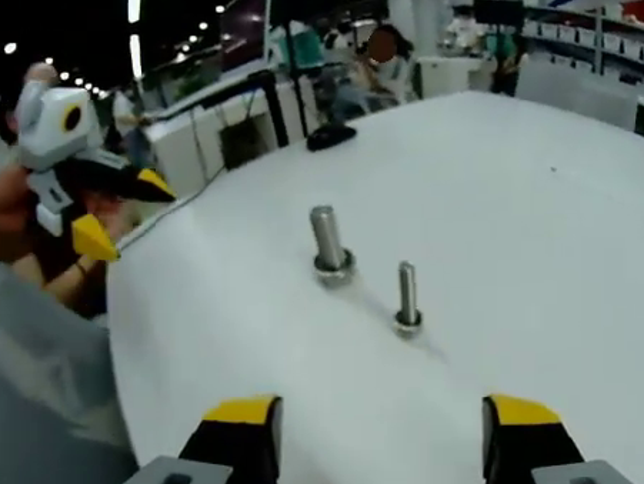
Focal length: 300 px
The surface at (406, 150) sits 0.486 meters from the camera.
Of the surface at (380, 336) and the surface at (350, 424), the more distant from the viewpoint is the surface at (380, 336).
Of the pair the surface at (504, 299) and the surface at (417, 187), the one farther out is the surface at (417, 187).
